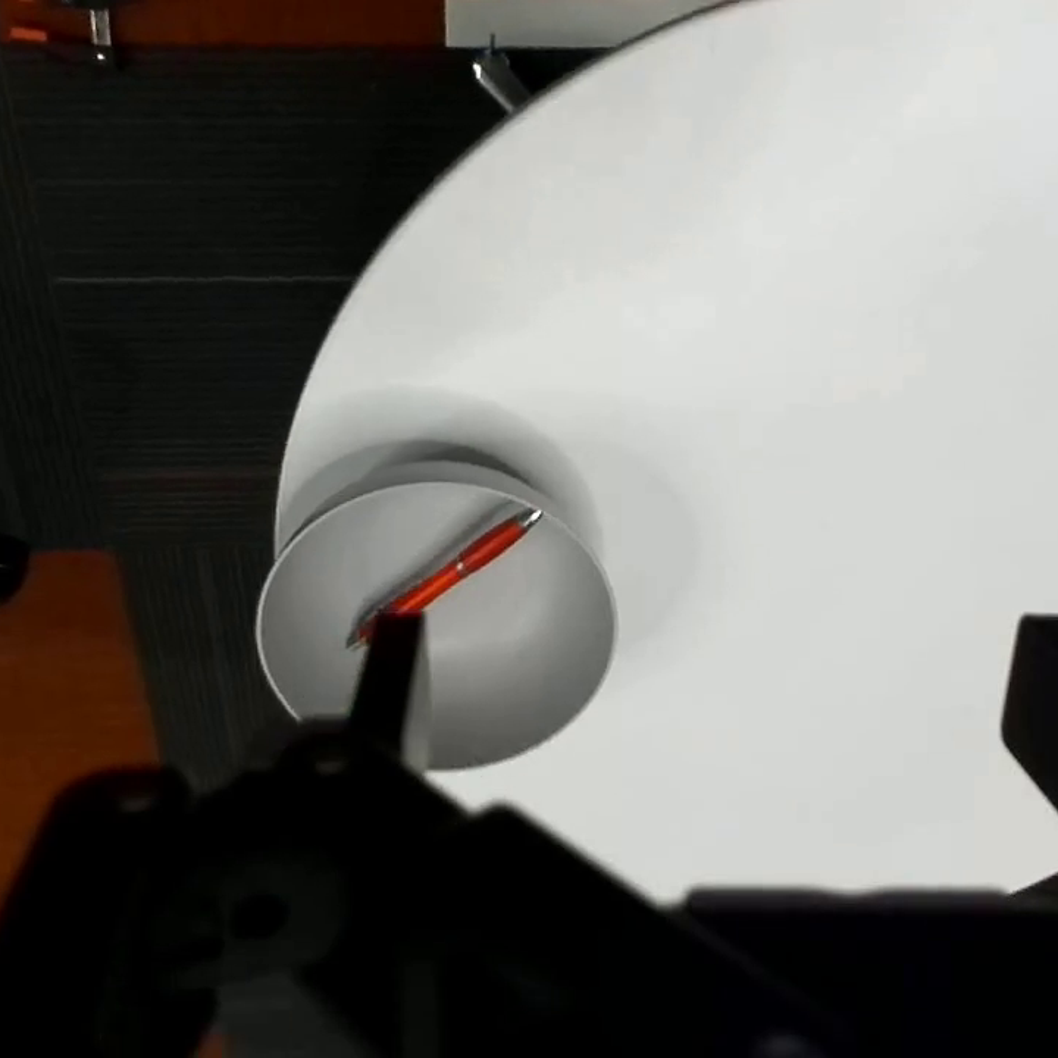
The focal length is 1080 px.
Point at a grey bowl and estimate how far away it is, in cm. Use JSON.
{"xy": [520, 626], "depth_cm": 57.6}
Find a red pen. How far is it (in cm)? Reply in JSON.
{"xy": [500, 538], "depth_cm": 51.5}
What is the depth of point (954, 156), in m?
0.48
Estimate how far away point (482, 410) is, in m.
0.52
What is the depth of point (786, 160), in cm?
48.0
